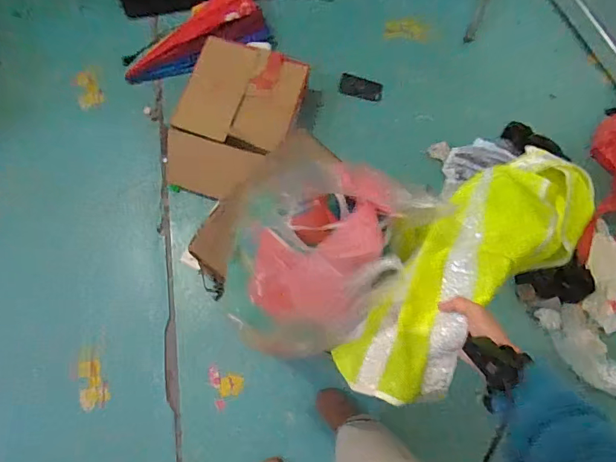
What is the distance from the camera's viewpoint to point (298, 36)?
1564 millimetres

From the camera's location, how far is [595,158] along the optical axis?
1399 mm

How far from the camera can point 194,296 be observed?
1.313 meters

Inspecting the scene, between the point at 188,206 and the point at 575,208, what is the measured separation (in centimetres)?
108.7

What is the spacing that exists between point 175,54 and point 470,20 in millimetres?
1035

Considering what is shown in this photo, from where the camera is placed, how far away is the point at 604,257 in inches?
52.32

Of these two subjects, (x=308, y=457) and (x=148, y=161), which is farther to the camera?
(x=148, y=161)

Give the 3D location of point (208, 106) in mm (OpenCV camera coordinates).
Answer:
(-299, -366, 1335)

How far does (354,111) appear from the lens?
1617 mm

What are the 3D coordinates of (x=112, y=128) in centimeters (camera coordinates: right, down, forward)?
(-66.4, -33.8, 151.7)

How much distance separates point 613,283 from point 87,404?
5.396 feet

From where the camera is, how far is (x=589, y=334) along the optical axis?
4.195ft

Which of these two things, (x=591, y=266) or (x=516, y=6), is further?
(x=516, y=6)

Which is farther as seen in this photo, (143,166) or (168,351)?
(143,166)

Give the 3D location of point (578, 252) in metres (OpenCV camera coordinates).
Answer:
(0.883, 0.074, 1.348)

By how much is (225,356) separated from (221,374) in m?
0.054

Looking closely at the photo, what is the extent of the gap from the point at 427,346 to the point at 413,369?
3.6 cm

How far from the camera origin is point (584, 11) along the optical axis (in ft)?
4.904

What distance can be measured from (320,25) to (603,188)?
3.594 ft

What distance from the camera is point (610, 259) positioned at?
1324 mm

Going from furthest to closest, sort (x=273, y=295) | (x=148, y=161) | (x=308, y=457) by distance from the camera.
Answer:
(x=148, y=161) > (x=308, y=457) > (x=273, y=295)

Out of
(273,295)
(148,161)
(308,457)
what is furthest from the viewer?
(148,161)

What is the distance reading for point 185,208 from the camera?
1.381 metres
